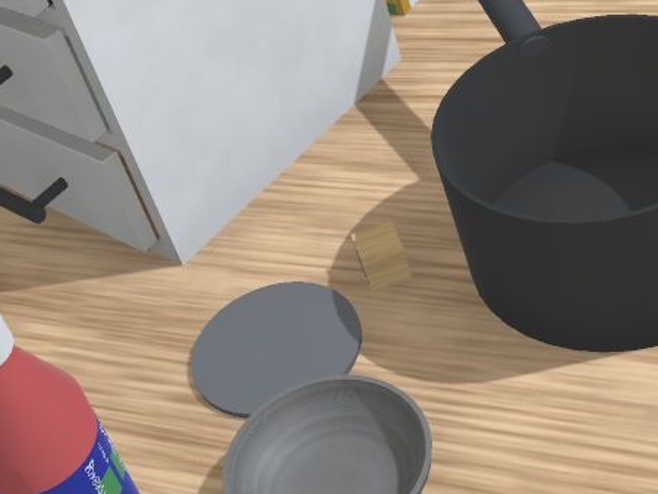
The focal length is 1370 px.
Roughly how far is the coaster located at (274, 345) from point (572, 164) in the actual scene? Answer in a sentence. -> That's roughly 21.1 centimeters.
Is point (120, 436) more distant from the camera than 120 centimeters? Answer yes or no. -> No.
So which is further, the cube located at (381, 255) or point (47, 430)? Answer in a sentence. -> I'd go with the cube located at (381, 255).
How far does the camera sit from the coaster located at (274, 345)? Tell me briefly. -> 78.5 centimeters from the camera.
